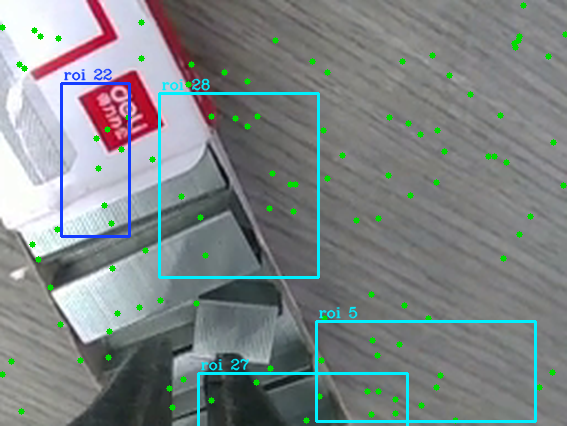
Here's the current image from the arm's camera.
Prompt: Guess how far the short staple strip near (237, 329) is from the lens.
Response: It's 152mm away.

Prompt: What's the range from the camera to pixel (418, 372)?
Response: 169mm or so.

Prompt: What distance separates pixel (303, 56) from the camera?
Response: Around 143mm.

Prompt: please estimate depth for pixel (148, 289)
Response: Roughly 148mm from the viewpoint.

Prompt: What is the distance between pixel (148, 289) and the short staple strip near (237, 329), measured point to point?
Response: About 17mm apart.

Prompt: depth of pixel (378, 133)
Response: That's 149mm.

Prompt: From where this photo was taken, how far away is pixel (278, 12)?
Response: Looks like 140mm.

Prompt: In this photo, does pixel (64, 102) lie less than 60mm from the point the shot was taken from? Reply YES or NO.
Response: NO

